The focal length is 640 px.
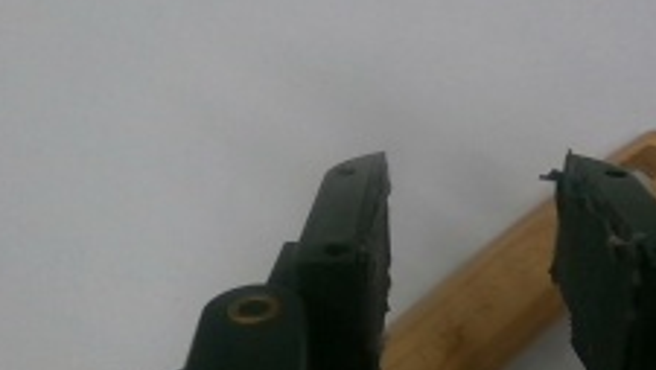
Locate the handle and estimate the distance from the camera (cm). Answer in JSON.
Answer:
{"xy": [494, 313], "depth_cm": 13.1}

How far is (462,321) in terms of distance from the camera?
131mm

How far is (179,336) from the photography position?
0.528 ft

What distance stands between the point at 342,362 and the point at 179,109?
0.131 metres

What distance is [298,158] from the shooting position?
7.06 inches

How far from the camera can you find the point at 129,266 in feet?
0.564

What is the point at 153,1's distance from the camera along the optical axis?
0.215 meters

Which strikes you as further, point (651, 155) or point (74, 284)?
point (74, 284)

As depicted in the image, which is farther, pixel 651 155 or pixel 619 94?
pixel 619 94

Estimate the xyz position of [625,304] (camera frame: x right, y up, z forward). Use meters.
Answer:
(0.035, -0.014, 0.071)

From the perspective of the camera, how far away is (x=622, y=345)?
7.2cm

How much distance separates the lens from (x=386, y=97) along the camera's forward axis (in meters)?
0.184

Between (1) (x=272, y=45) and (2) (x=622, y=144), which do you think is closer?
(2) (x=622, y=144)

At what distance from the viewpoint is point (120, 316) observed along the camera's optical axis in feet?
0.545

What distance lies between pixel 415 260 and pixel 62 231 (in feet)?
0.311

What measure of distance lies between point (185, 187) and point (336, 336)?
0.112 m

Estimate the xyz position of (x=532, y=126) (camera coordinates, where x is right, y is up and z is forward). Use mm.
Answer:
(58, 16, 173)

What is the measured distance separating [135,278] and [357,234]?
4.14 inches
